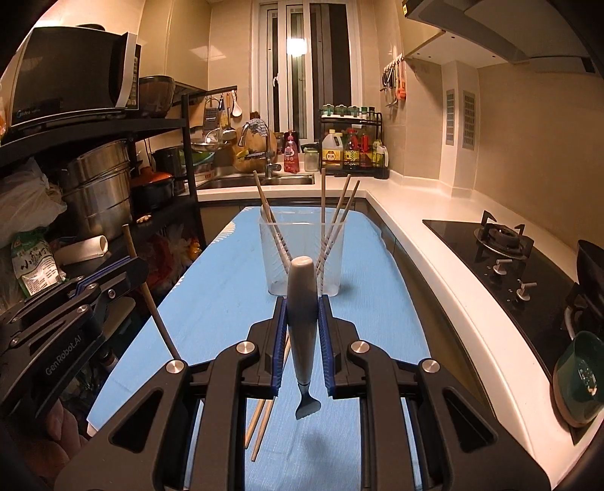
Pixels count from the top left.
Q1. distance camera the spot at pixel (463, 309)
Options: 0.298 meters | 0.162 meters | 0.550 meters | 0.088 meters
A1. 0.298 meters

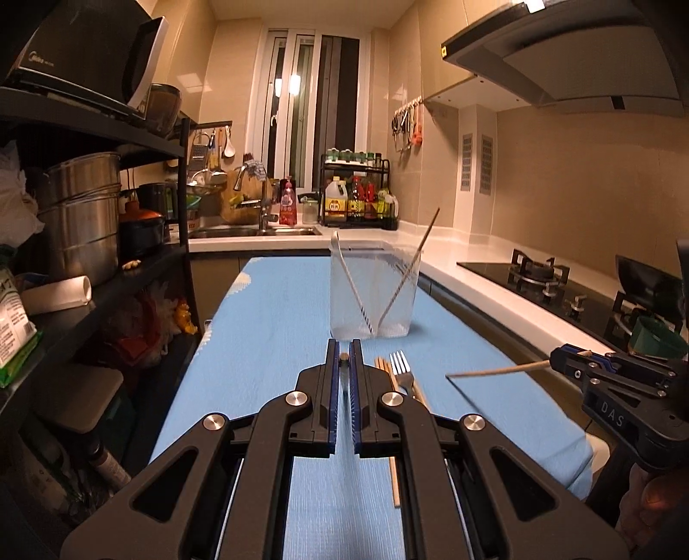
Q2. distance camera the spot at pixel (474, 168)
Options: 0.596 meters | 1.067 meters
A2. 1.067 meters

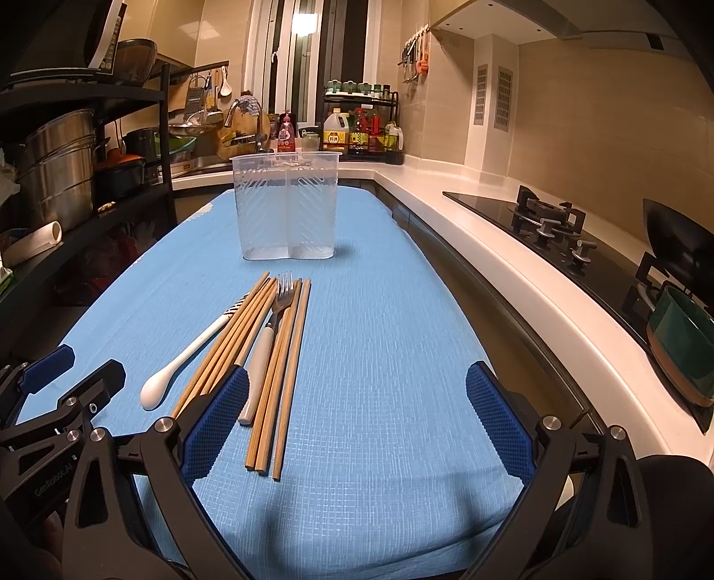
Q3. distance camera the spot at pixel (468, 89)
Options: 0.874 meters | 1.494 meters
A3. 0.874 meters

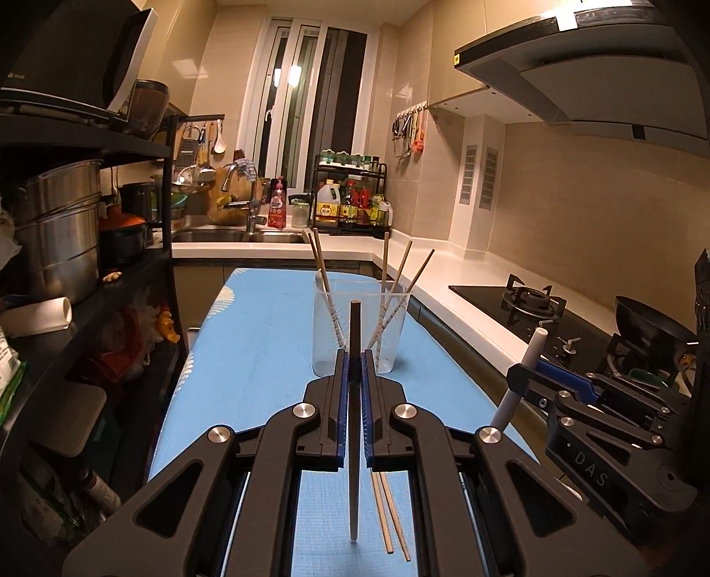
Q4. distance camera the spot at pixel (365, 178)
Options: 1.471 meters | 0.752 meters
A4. 1.471 meters

